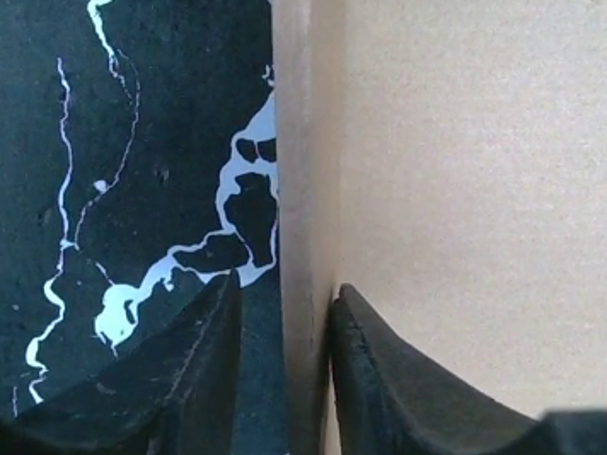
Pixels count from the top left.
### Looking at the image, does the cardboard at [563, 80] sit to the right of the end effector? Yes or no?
Yes.

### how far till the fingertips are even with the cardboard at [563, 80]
3.8 cm.

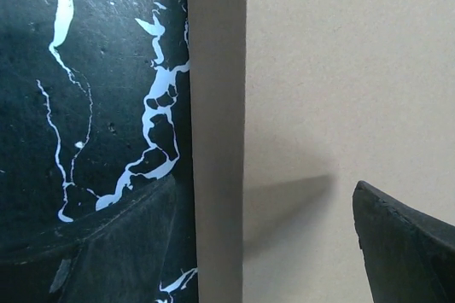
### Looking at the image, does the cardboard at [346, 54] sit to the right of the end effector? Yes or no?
Yes.

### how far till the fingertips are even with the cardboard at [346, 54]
3.9 cm.

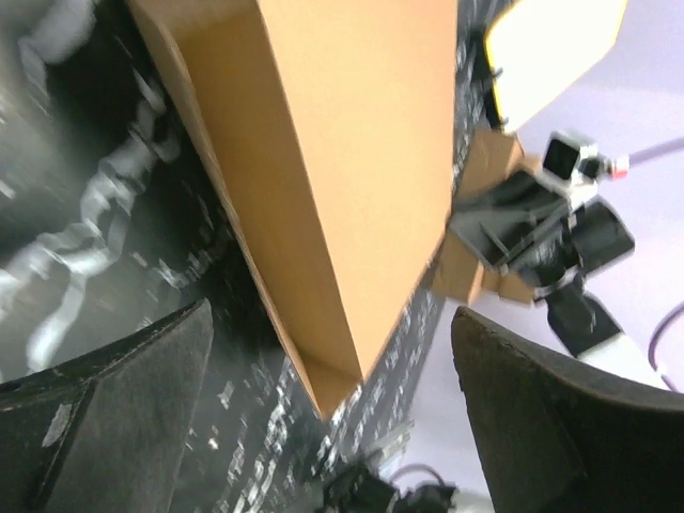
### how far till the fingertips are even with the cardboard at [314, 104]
6.2 cm.

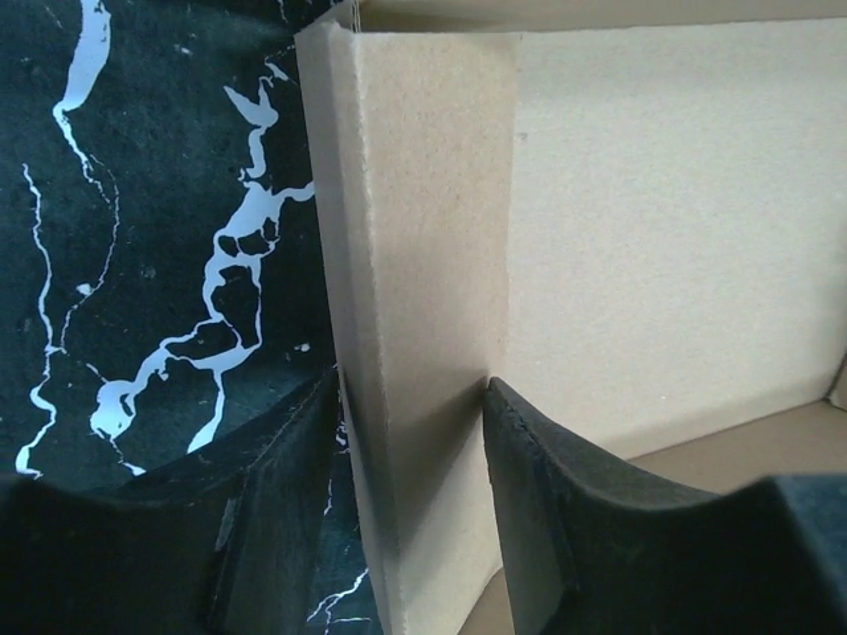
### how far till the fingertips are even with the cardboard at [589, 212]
5.7 cm.

